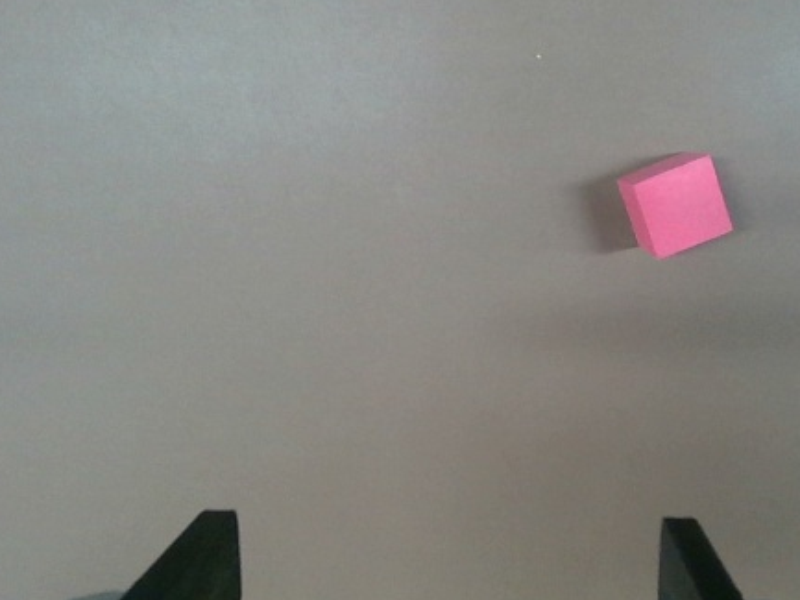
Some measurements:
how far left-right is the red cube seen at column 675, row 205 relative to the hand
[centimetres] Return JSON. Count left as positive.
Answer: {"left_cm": -13.9}
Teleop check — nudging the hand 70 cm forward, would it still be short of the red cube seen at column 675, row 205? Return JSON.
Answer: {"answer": false}
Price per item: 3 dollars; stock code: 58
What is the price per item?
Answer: 3 dollars
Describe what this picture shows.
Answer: A pink cube sits on a plain grey surface, with two dark gripper fingers visible at the bottom edge.
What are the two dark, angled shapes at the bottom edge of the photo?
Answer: They are the fingers of the gripper.
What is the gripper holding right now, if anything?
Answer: Nothing
